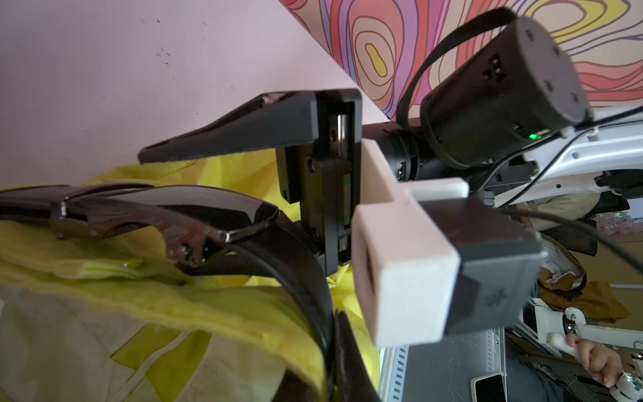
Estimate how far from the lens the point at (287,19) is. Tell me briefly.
Depth: 53.3 centimeters.
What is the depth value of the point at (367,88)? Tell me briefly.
Around 68.2 centimeters.
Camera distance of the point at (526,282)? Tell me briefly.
Roughly 6.1 centimeters.
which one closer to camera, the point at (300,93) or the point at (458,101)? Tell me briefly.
The point at (300,93) is nearer.
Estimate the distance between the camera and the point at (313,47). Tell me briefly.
Roughly 56.2 centimeters from the viewpoint.
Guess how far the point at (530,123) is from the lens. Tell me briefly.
About 10.8 centimeters.
